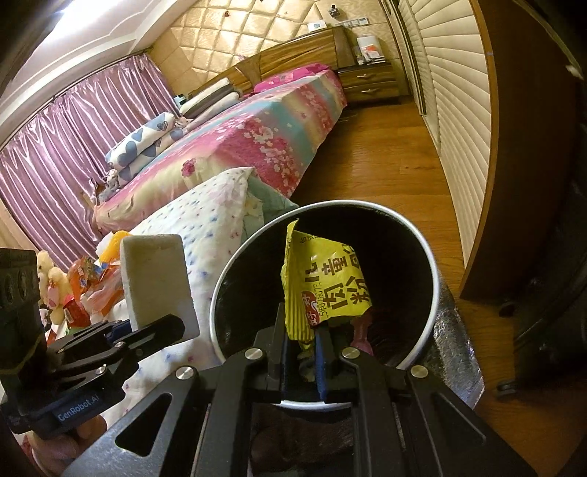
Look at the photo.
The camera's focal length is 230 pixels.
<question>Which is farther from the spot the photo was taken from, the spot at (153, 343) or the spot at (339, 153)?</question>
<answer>spot at (339, 153)</answer>
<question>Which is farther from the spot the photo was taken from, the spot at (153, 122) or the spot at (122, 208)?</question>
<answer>spot at (153, 122)</answer>
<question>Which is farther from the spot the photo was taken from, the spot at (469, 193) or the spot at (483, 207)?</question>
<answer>spot at (469, 193)</answer>
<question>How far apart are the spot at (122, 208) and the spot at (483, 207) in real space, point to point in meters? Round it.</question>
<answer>1.59</answer>
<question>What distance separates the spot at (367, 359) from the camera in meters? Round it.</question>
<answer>0.07</answer>
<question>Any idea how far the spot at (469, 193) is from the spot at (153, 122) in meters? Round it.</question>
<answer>2.11</answer>
